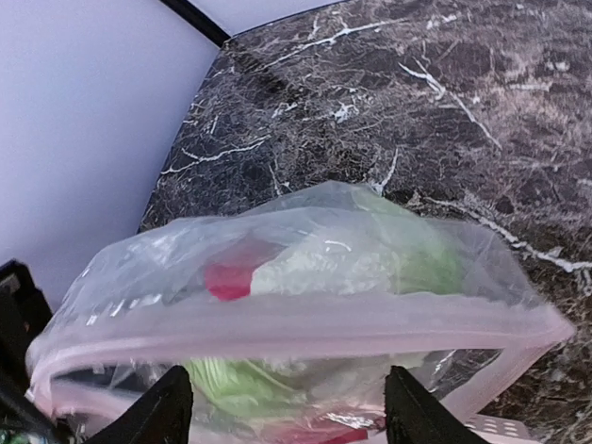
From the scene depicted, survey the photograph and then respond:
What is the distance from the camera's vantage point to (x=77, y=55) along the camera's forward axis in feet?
1.546

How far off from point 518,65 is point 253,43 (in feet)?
1.609

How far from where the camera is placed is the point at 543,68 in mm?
237

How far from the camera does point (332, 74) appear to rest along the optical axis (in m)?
0.408

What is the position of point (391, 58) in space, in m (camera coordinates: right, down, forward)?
(0.120, -0.203, 0.357)

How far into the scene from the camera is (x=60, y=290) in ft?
1.684

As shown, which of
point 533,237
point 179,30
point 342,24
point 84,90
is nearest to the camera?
point 533,237

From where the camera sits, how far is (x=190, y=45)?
655 millimetres

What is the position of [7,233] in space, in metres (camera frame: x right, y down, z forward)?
(-0.527, 0.021, 0.424)

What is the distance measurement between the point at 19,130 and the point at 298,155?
0.511 metres

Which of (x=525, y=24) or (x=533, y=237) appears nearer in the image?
(x=533, y=237)

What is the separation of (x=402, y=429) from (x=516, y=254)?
0.207 metres

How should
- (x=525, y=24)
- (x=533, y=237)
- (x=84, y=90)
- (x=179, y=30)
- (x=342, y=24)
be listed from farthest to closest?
(x=179, y=30) > (x=84, y=90) > (x=342, y=24) > (x=525, y=24) > (x=533, y=237)

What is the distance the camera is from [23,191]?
0.443 metres

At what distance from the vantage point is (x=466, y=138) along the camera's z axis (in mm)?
274

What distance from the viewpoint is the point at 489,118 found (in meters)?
0.264

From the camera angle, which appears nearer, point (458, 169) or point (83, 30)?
point (458, 169)

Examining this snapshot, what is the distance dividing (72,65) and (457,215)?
0.679 m

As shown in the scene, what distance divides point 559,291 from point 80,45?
0.795 m

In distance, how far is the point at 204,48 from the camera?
26.85 inches

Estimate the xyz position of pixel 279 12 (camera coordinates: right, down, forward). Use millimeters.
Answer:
(-31, -426, 563)

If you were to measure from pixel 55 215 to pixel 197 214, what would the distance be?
305 millimetres

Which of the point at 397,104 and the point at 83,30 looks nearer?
the point at 397,104
